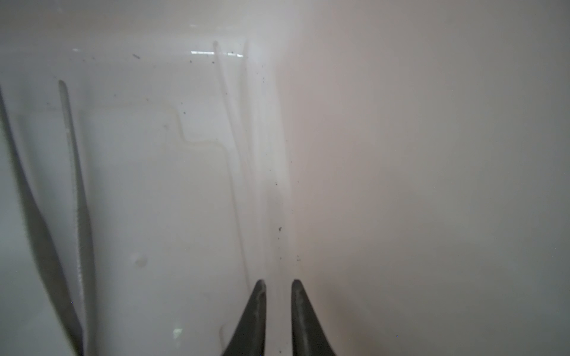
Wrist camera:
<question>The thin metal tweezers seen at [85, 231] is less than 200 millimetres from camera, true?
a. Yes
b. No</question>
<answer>a</answer>
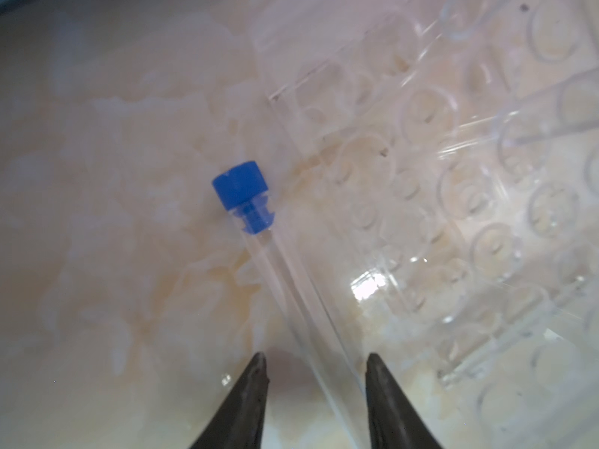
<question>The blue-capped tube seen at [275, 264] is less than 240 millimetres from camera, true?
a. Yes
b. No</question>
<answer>a</answer>
